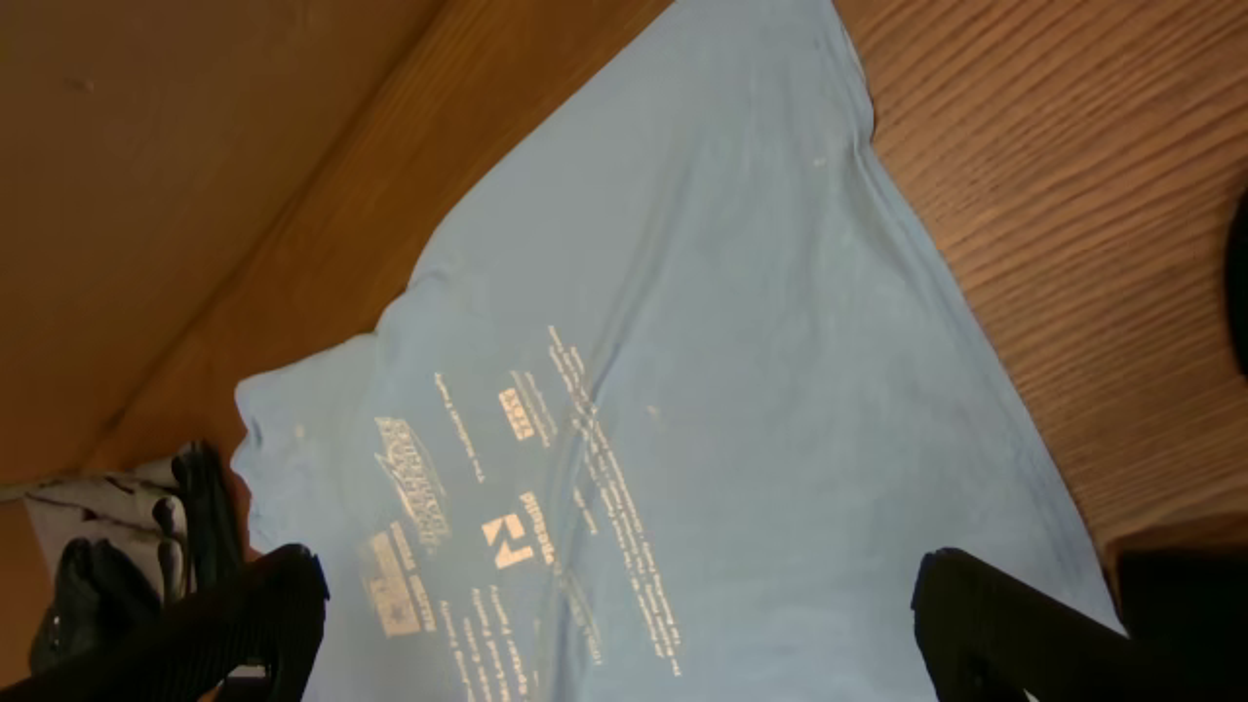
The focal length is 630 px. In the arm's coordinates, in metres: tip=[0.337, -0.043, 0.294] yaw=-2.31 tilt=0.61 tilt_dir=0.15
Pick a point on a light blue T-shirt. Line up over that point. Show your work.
Light blue T-shirt: pixel (621, 476)
Going straight down, the gripper lands at: (875, 383)
Gap right in the picture ≈ -0.168 m
Gap up in the picture ≈ -0.076 m
Picture right, in the arm's axes = (cos(yaw), sin(yaw)) = (cos(-2.31), sin(-2.31)) = (-0.674, -0.739)
Picture up, in the arm's axes = (-sin(yaw), cos(yaw)) = (0.739, -0.674)
Move = gap right × picture right + gap up × picture up = -0.168 × (-0.674, -0.739) + (-0.076) × (0.739, -0.674) = (0.057, 0.175) m
New position = tip + move = (0.337, -0.043) + (0.057, 0.175) = (0.394, 0.132) m
Length of the move = √(0.057² + 0.175²) = 0.184 m
Lined up to begin with (within 0.02 m)? 0.184 ≥ 0.02, so no
